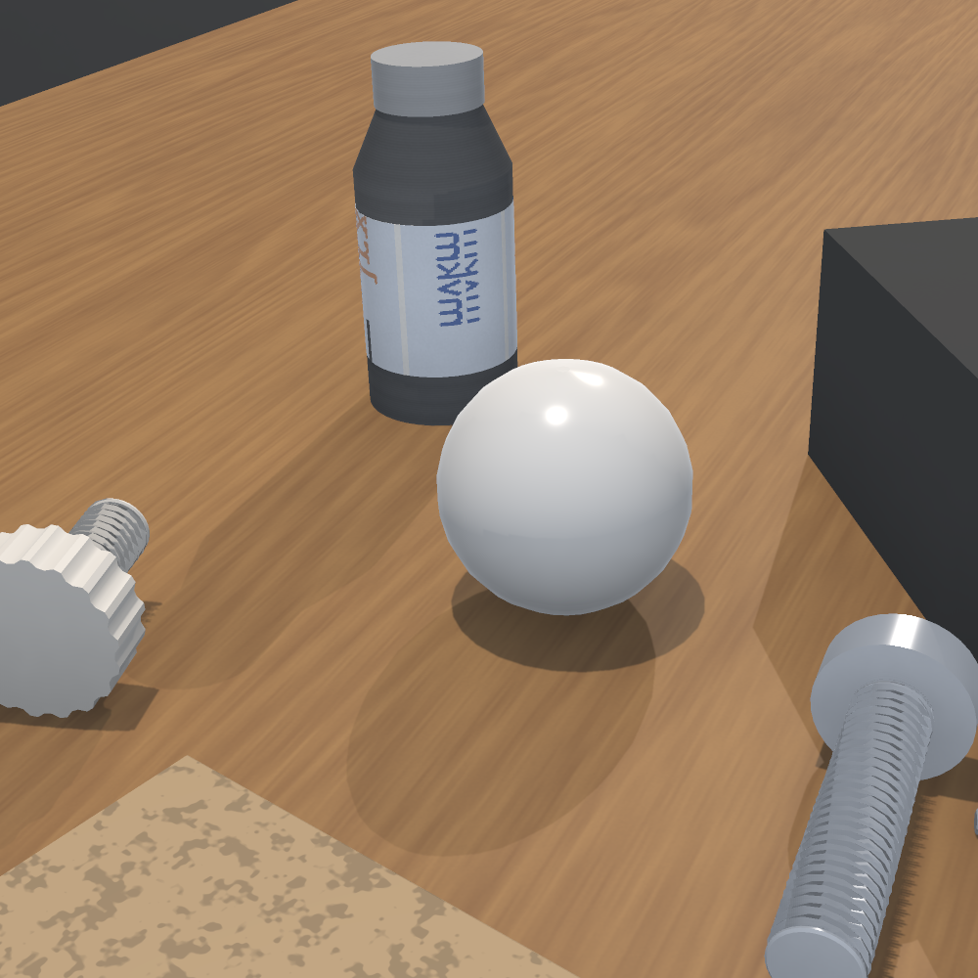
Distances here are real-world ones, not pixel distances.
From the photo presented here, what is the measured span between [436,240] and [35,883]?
0.718 feet

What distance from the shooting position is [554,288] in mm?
533

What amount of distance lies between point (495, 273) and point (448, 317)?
0.018 metres

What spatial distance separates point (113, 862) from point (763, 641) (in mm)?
152

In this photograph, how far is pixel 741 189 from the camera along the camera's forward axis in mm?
625

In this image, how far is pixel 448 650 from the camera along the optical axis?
0.340m

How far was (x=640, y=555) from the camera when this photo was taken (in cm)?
32.6

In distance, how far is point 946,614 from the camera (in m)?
0.333

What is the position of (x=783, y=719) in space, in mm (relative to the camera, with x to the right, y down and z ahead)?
(60, 47, 314)

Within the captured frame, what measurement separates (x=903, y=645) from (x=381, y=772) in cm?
10.2

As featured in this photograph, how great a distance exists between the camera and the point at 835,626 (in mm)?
343

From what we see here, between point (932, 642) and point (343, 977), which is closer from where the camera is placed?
point (343, 977)

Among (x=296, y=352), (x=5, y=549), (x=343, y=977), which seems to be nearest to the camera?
(x=343, y=977)

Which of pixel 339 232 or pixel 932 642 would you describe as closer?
pixel 932 642

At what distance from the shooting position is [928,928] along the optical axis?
262 mm

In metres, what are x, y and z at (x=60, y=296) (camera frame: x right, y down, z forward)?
(-0.150, -0.067, 0.542)

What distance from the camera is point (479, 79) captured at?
0.411 metres
